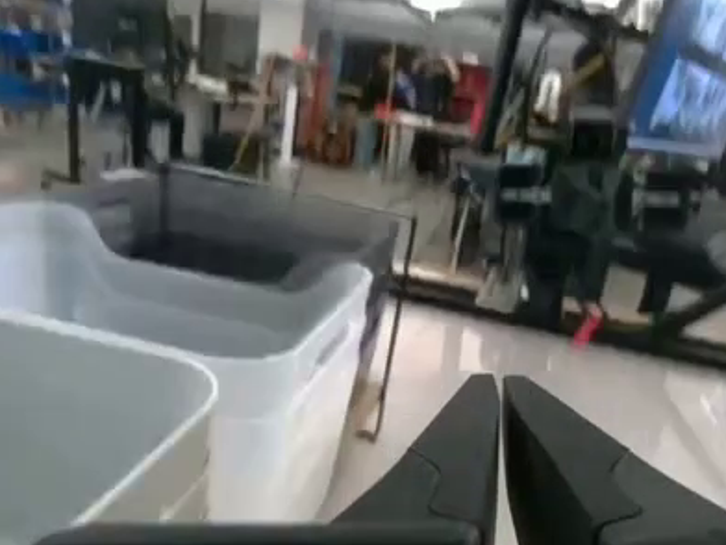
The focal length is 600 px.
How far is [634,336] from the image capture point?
0.585m

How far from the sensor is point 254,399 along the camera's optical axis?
240mm

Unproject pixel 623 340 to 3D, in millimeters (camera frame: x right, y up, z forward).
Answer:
(263, -68, 574)

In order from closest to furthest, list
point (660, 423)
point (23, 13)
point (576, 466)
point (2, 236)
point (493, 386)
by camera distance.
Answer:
point (576, 466)
point (493, 386)
point (2, 236)
point (660, 423)
point (23, 13)

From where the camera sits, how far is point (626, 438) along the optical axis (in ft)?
1.389

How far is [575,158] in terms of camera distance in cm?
55.0

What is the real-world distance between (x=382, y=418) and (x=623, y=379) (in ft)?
0.744

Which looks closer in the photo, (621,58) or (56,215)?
(56,215)

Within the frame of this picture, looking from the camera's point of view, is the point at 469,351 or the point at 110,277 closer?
the point at 110,277

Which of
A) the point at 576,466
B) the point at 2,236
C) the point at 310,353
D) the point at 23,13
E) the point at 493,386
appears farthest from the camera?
the point at 23,13

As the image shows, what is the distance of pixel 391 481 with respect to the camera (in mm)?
66

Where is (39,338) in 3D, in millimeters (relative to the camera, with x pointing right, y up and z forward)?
(-122, -26, 247)

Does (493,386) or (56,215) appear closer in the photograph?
(493,386)

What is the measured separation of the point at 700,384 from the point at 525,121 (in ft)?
0.961

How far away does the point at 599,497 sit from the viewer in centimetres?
5.9

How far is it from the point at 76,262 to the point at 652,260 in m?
0.625

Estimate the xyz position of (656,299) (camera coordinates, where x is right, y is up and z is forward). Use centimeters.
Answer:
(35.2, -3.2, 67.8)

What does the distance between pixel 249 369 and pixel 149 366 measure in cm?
3.5

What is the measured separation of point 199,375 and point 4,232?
173 millimetres

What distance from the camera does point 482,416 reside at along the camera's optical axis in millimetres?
83

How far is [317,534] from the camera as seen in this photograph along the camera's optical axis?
1.39 inches

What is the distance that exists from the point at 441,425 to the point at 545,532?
0.019 meters

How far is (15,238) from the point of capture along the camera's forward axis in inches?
13.34
